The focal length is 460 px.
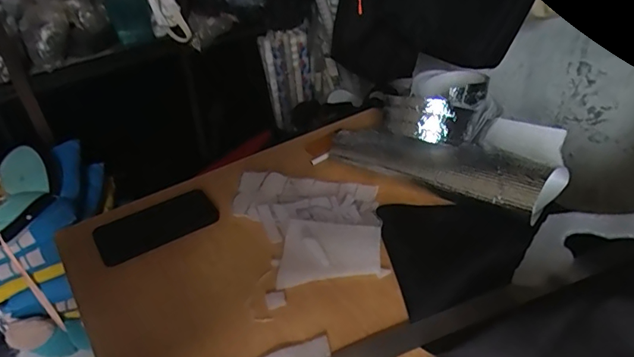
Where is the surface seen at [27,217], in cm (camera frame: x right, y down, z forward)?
(-67.9, 9.1, 107.4)

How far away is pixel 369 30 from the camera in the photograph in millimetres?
1256

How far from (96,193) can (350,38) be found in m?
0.832

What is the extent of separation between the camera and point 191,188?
67.4 centimetres

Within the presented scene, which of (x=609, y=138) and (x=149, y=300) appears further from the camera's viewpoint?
(x=609, y=138)

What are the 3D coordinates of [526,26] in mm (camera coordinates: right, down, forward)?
(518, -375, 1133)

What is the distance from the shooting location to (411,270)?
53.9cm

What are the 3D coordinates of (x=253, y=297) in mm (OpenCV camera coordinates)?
(-71, 134, 517)

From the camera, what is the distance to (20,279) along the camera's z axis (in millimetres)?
1144

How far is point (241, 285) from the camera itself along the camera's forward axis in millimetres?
530

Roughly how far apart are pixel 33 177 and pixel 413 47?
0.977m

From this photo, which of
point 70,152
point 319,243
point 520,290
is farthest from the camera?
point 70,152

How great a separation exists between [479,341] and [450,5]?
0.883m

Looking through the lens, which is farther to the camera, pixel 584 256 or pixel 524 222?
pixel 524 222

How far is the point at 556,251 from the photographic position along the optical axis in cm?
51.6

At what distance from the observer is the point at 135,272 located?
0.558 m

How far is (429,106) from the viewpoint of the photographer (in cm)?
64.9

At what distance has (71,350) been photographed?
1.258 meters

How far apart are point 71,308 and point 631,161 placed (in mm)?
1438

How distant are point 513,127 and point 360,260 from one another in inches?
14.18

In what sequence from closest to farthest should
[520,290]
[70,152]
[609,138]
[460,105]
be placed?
[520,290] < [460,105] < [609,138] < [70,152]

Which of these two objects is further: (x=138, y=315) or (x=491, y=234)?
(x=491, y=234)

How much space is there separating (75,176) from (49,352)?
1.597 feet
